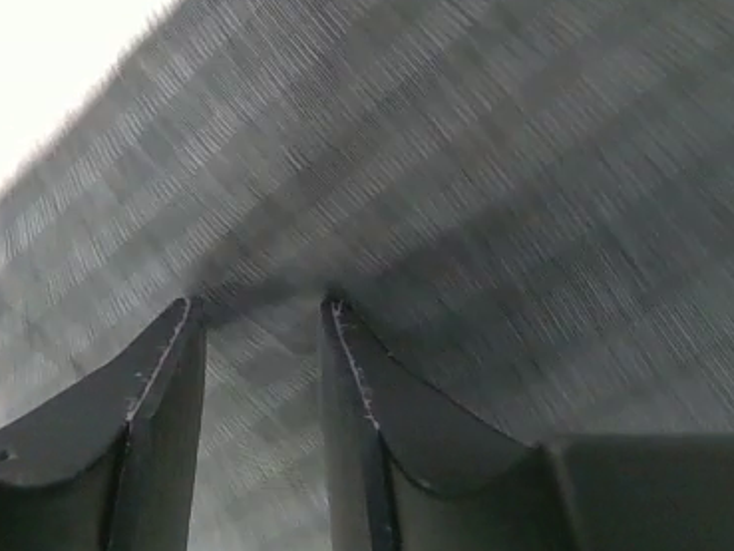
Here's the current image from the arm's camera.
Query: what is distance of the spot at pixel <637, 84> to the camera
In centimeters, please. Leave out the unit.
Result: 12.7
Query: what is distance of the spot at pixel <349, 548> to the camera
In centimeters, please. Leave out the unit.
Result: 10.0
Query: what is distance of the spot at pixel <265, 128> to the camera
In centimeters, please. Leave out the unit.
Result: 13.9
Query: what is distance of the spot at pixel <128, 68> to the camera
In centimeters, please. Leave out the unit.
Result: 14.5
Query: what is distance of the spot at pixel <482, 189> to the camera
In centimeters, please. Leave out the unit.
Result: 13.5
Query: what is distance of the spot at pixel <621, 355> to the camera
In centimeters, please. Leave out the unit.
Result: 14.5
